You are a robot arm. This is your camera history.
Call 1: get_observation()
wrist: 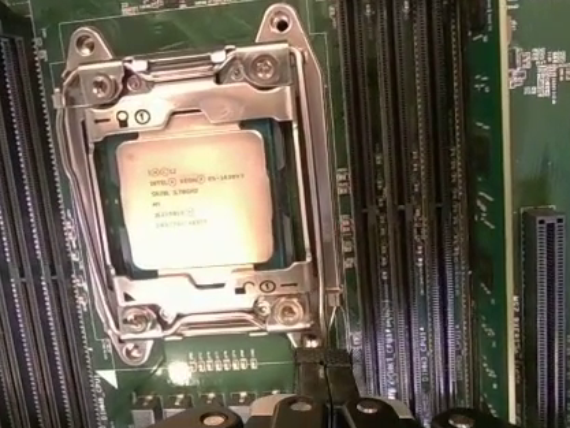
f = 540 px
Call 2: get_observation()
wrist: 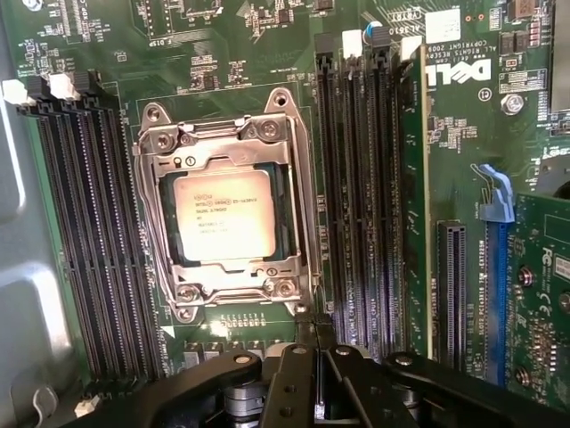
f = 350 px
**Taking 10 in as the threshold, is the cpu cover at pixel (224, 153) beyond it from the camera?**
no

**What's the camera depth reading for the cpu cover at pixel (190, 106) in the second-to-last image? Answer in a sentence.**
It's about 5.8 in away.

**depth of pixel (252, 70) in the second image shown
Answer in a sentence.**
Its depth is about 5.8 in.

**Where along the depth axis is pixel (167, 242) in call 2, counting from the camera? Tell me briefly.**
About 6.2 in.

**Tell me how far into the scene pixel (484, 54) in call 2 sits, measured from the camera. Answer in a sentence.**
Pixel (484, 54) in call 2 sits about 5.4 in away.

